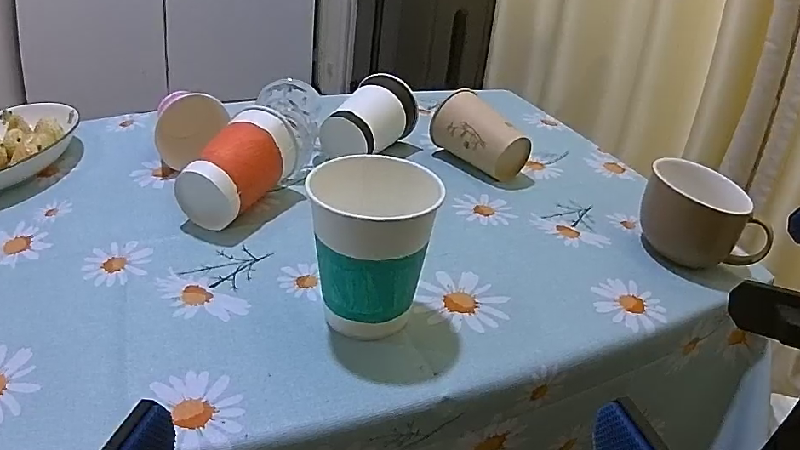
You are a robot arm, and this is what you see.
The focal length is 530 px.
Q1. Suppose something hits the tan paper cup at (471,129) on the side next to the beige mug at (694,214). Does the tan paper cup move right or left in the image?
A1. left

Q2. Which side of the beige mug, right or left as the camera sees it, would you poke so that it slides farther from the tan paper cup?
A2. left

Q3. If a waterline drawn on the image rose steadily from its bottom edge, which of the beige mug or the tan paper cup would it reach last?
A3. the tan paper cup

